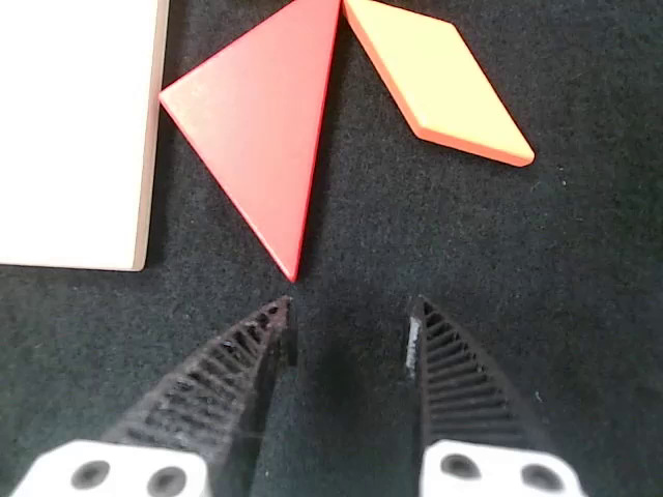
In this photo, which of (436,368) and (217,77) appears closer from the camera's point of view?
(436,368)

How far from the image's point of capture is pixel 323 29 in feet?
0.481

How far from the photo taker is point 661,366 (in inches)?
5.88

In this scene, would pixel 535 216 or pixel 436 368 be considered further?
pixel 535 216

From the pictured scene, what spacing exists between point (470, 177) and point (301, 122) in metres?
0.057

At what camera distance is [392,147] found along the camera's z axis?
5.99 inches

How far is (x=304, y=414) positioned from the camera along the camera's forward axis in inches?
5.62

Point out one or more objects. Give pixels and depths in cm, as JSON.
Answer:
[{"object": "orange parallelogram", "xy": [439, 83], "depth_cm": 14.6}, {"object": "red triangle", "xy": [263, 128], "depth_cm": 14.2}]

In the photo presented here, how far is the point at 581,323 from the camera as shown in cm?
15.0

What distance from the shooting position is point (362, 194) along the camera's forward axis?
15.0cm

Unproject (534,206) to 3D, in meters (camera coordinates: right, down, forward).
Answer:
(0.067, -0.011, 0.152)

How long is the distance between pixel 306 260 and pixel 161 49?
0.082 metres

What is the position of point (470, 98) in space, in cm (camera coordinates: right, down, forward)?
(4.5, -4.4, 14.5)

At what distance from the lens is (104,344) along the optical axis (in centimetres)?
14.2

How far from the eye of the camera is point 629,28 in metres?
0.156

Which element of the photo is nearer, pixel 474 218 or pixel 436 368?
pixel 436 368

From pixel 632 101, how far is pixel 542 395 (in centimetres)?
10.0

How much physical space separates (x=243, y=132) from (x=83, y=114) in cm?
5.1
